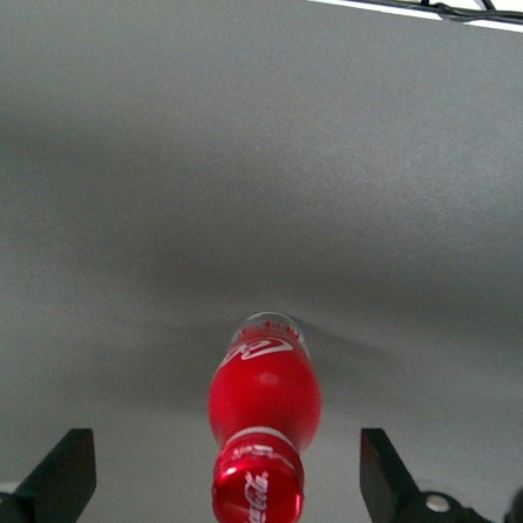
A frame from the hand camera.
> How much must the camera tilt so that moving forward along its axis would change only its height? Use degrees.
around 2°
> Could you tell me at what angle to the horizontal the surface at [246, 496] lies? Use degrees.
around 8°
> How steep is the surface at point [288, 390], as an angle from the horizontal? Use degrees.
around 56°
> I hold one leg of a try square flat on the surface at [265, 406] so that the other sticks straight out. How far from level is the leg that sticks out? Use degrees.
around 33°
